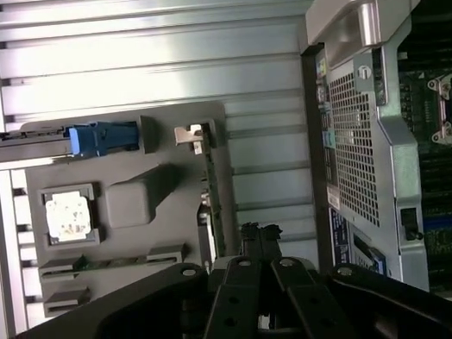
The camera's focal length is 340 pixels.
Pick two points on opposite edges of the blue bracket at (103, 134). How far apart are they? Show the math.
Real span ≈ 2.3 cm
Endpoints: (102, 122), (106, 153)
Apparent span = √((106 − 102)² + (153 − 122)²) = 31 px
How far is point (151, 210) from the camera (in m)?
0.227
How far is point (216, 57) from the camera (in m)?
0.366
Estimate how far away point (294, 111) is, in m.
0.368
